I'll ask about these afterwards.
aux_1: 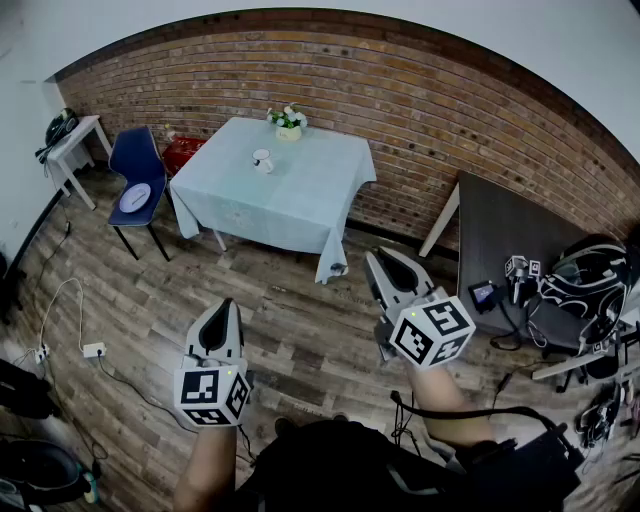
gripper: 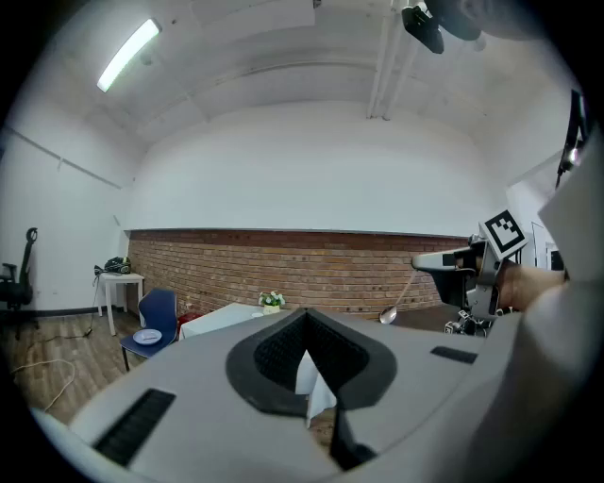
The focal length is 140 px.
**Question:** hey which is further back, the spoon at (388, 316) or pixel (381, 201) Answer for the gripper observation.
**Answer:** pixel (381, 201)

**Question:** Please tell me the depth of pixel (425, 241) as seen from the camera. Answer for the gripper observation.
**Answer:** 111 cm

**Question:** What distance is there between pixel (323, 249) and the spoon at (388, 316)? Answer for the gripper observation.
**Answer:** 98 cm

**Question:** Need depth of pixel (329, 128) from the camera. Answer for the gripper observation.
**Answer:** 124 cm

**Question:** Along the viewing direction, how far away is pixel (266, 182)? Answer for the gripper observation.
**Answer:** 120 cm

